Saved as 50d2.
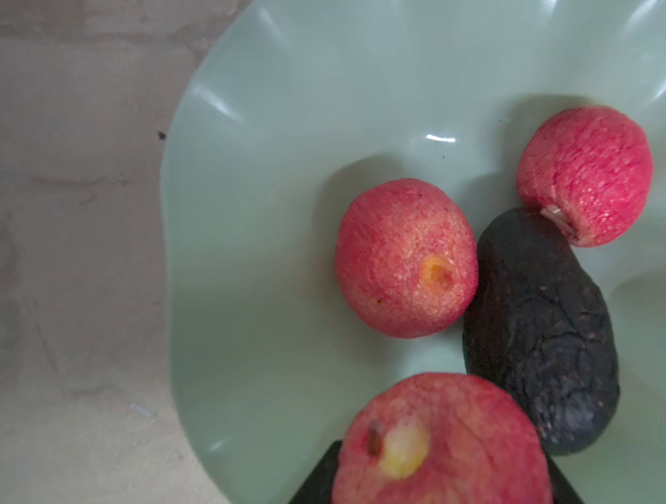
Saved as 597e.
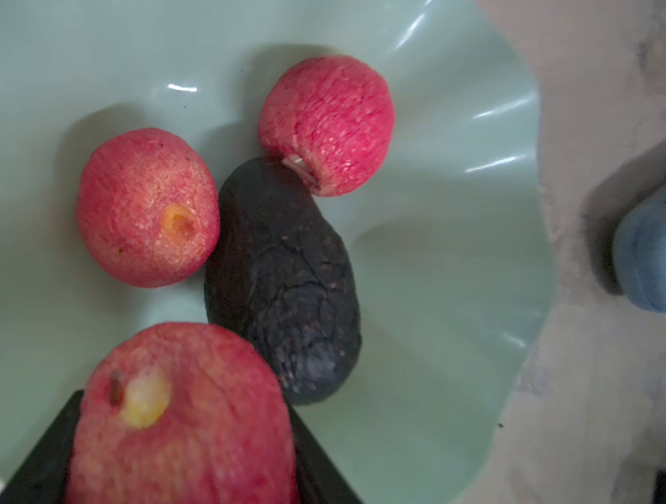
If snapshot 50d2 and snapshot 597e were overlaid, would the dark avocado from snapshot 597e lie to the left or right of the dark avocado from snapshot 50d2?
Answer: Left
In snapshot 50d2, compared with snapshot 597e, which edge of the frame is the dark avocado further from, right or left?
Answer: Left
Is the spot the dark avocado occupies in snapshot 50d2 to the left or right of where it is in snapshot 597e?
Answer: Right
